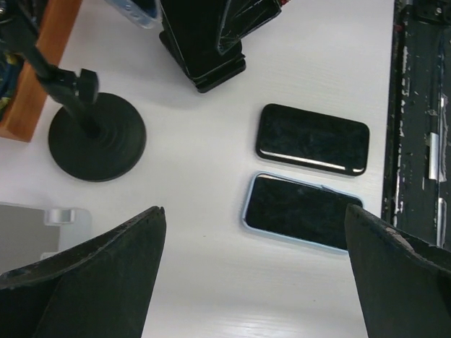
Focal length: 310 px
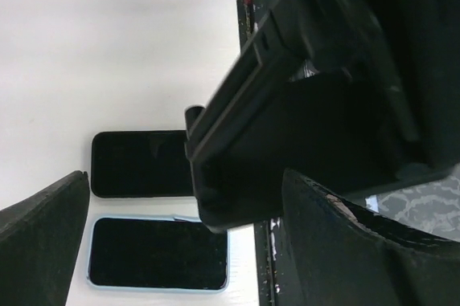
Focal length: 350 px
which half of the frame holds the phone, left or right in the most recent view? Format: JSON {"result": "left"}
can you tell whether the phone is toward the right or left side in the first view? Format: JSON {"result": "right"}
